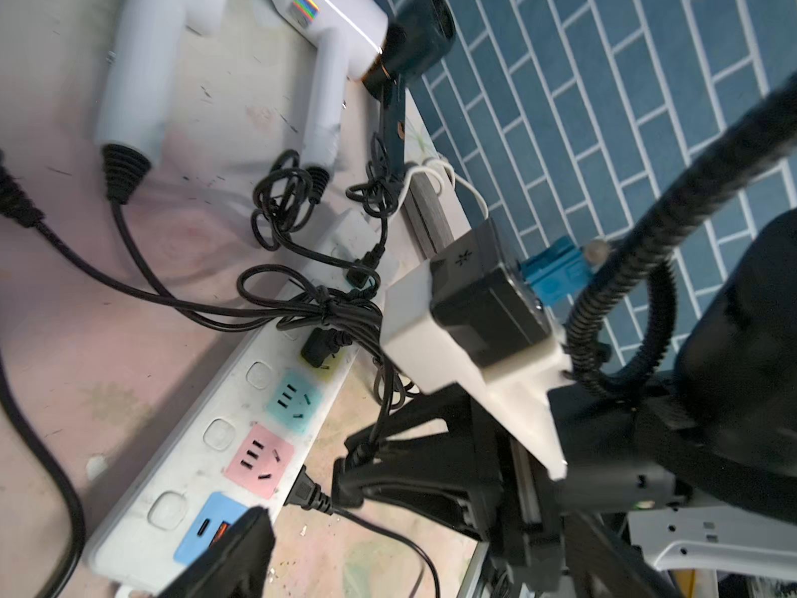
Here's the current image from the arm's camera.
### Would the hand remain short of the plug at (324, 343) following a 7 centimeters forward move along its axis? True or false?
true

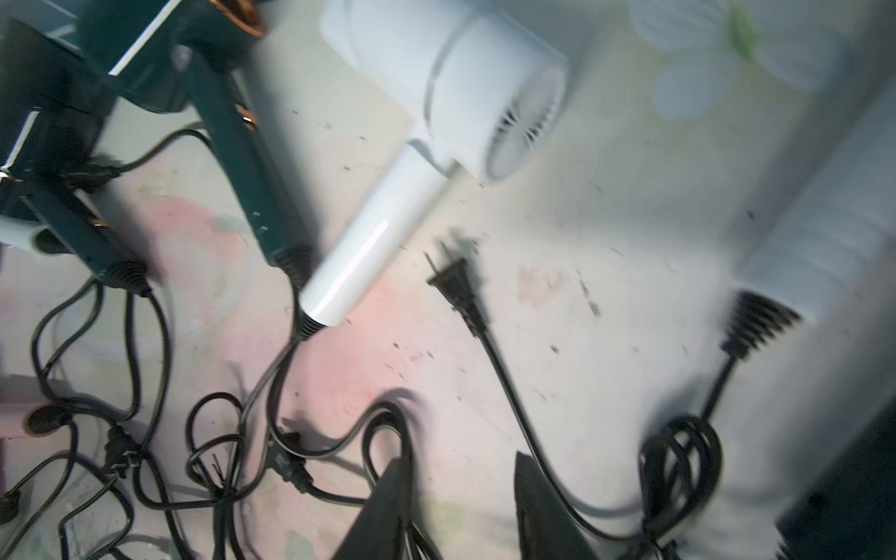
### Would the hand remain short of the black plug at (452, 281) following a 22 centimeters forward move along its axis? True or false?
false

